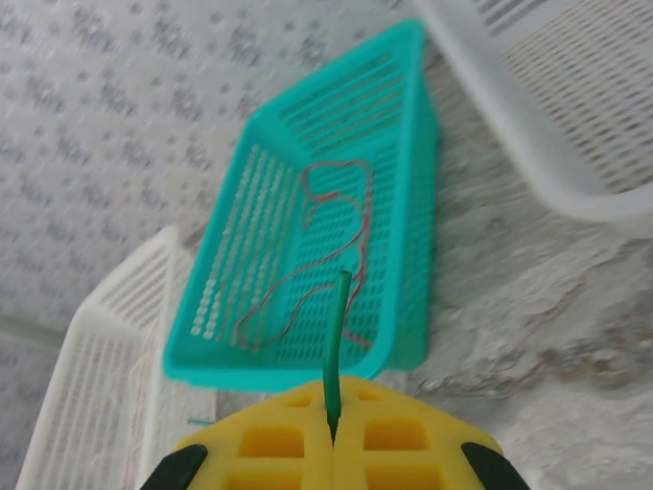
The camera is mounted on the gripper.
- Please tell me the depth of the point at (258, 46) as seen from the camera. Give it in m.
- 0.502 meters.
- Please tell me the depth of the point at (281, 26) as seen from the camera. Give it in m.
- 0.488 meters.
- Please tell me the depth of the point at (399, 179) as seen from the camera. Give it in m.
- 0.294 meters.
- Please tell me the depth of the point at (24, 114) as seen from the camera. Give it in m.
- 0.533 meters.
- Please tell me the depth of the point at (199, 142) as seen from the camera. Give it in m.
- 0.594 meters.
- Please tell me the depth of the point at (176, 407) as seen from the camera. Give it in m.
- 0.394 meters.
- How far does the camera sit from the point at (38, 274)? Give it in m.
- 0.767 meters.
